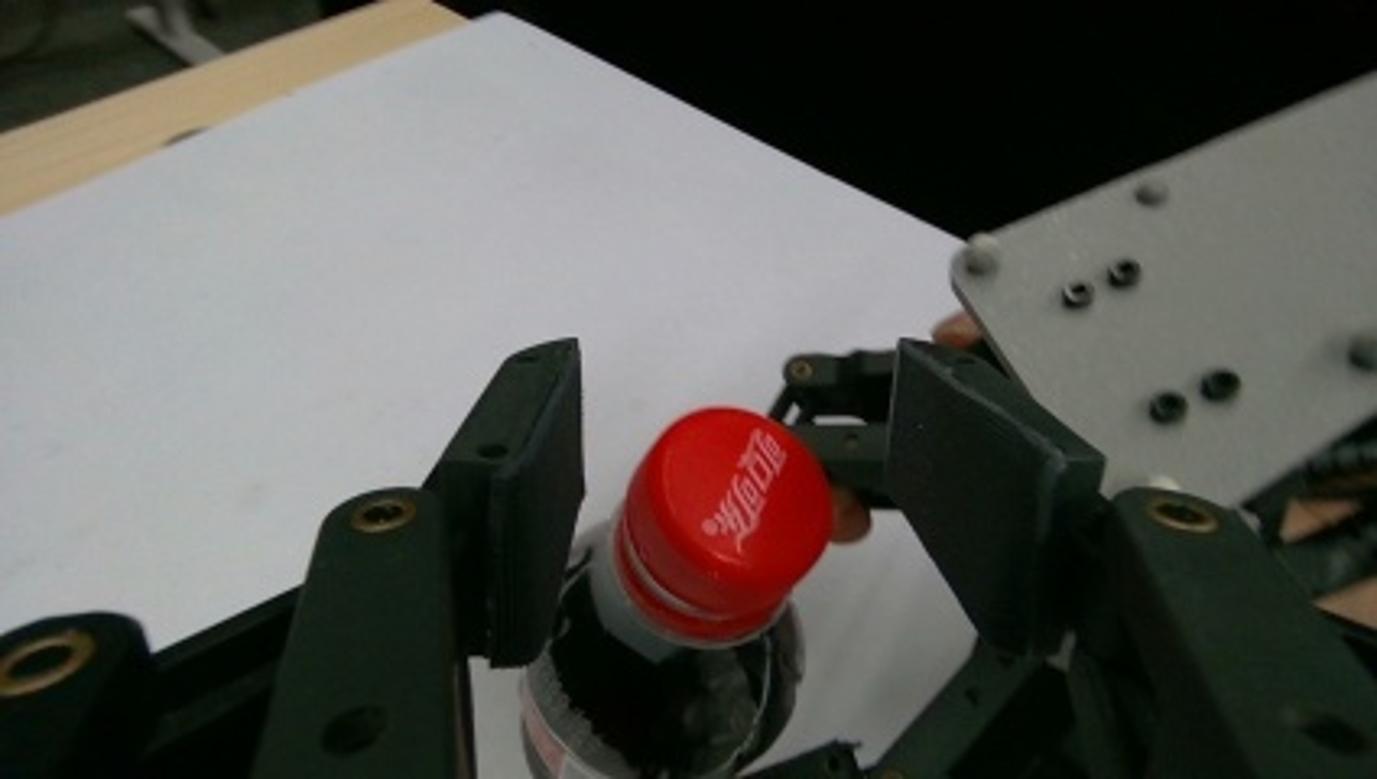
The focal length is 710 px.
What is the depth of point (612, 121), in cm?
48.9
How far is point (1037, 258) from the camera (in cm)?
11.5
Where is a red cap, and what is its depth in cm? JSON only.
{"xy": [725, 507], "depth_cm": 11.7}
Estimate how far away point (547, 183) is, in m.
0.44
